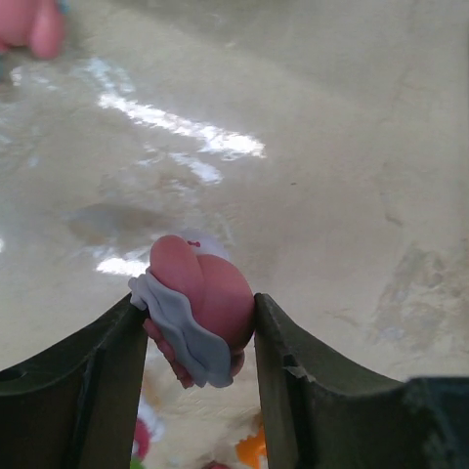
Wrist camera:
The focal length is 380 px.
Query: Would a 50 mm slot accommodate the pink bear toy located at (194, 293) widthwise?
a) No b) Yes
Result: b
